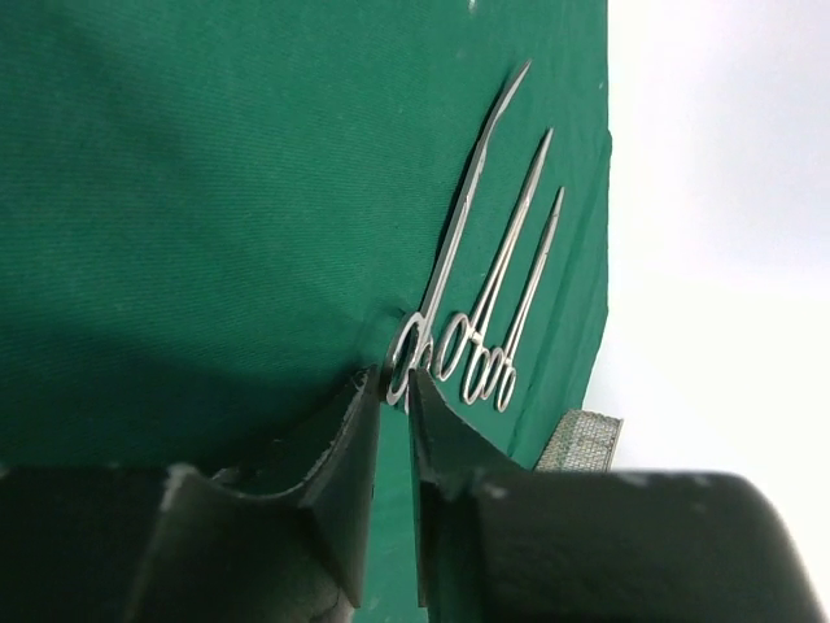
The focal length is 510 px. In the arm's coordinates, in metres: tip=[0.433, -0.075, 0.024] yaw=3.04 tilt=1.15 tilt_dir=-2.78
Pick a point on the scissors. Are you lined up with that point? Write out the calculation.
Scissors: at (410, 349)
Where the gripper would land, going straight down: (381, 372)
Error right in the image ~ 0.017 m
Error up in the image ~ -0.001 m
Image right, in the arm's axes = (cos(yaw), sin(yaw)) = (cos(3.04), sin(3.04)) = (-0.995, 0.101)
Image up, in the arm's axes = (-sin(yaw), cos(yaw)) = (-0.101, -0.995)
Move = error right * image right + error up * image up = 0.017 * (-0.995, 0.101) + (-0.001) * (-0.101, -0.995) = (-0.017, 0.003) m
New position = tip + move = (0.433, -0.075) + (-0.017, 0.003) = (0.416, -0.072) m
Distance to move = sqrt((-0.017)**2 + 0.003**2) = 0.017 m
Lined up (within 0.02 m)? 0.017 < 0.02, so yes
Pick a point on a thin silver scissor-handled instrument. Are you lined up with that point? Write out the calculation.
Thin silver scissor-handled instrument: at (499, 373)
Where the gripper would land, going straight down: (381, 372)
Error right in the image ~ 0.121 m
Error up in the image ~ -0.068 m
Image right, in the arm's axes = (cos(yaw), sin(yaw)) = (cos(3.04), sin(3.04)) = (-0.995, 0.101)
Image up, in the arm's axes = (-sin(yaw), cos(yaw)) = (-0.101, -0.995)
Move = error right * image right + error up * image up = 0.121 * (-0.995, 0.101) + (-0.068) * (-0.101, -0.995) = (-0.114, 0.080) m
New position = tip + move = (0.433, -0.075) + (-0.114, 0.080) = (0.319, 0.005) m
Distance to move = sqrt((-0.114)**2 + 0.080**2) = 0.139 m
Lined up (within 0.02 m)? 0.139 >= 0.02, so no
